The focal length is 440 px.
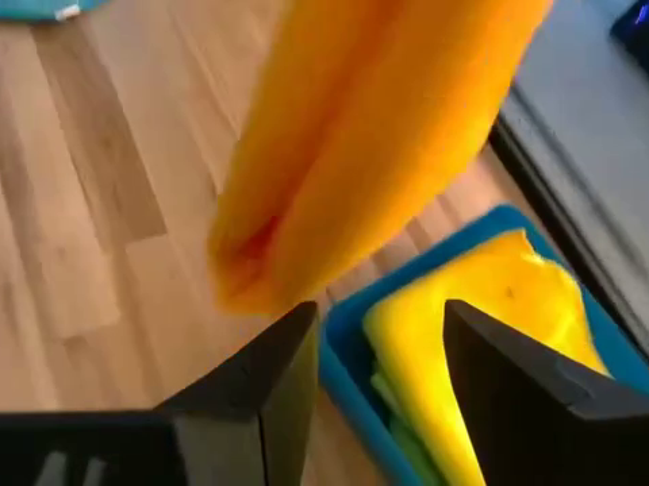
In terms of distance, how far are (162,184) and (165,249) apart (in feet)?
0.17

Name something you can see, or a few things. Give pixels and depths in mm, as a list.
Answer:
- yellow towel (426, 330): 265 mm

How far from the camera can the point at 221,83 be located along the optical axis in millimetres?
387

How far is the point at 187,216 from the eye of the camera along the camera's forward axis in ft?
1.06

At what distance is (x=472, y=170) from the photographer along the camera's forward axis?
1.398 ft

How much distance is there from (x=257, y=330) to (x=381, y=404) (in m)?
0.10

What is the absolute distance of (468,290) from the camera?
0.29m

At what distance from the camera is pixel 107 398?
0.26 metres

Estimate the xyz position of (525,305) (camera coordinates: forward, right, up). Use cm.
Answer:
(29.8, 14.0, -4.4)

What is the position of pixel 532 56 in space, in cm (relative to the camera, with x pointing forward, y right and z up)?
(216.9, 105.3, 95.0)

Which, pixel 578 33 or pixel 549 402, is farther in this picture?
pixel 578 33

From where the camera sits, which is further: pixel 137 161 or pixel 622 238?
pixel 622 238

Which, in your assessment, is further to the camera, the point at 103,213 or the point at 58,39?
the point at 58,39

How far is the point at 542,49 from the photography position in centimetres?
222.1

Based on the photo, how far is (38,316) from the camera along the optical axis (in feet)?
0.88

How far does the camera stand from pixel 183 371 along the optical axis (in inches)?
10.92

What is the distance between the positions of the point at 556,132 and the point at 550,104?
17.6cm

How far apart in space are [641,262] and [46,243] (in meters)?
2.04
